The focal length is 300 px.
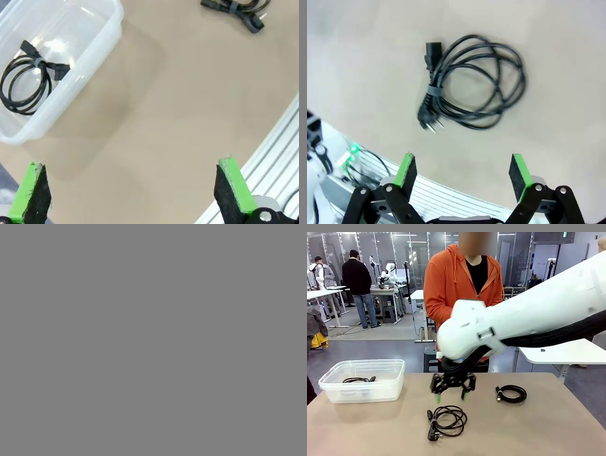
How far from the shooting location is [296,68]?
55.9 cm

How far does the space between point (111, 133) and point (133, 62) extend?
14.9cm

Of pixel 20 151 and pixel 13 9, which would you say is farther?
pixel 20 151

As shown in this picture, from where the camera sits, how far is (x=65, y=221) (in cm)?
55.5

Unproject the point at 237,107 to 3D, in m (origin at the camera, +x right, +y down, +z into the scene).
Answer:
(0.168, -0.007, 0.560)

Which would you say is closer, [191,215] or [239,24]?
[191,215]

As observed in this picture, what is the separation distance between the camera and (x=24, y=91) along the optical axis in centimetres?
59.8

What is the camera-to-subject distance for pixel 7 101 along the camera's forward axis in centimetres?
56.1

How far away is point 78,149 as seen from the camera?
0.58 m

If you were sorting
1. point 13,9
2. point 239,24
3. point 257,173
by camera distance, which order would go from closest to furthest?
point 13,9 < point 239,24 < point 257,173

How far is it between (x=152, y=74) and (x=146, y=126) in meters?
0.10

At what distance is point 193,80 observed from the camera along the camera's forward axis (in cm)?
57.8

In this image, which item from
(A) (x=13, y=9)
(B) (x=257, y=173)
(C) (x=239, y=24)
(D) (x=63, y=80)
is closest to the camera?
(D) (x=63, y=80)

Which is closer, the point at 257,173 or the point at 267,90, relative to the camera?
the point at 267,90

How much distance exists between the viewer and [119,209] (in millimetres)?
549

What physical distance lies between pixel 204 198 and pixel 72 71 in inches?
12.93

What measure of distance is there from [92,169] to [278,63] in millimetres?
424

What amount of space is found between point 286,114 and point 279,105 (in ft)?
0.52

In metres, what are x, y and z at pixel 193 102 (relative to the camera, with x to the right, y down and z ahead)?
(0.085, -0.018, 0.570)

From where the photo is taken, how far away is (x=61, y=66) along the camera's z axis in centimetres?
56.6

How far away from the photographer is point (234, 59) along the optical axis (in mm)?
576

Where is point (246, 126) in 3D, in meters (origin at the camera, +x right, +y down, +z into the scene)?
(0.183, 0.029, 0.551)

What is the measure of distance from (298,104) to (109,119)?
460mm
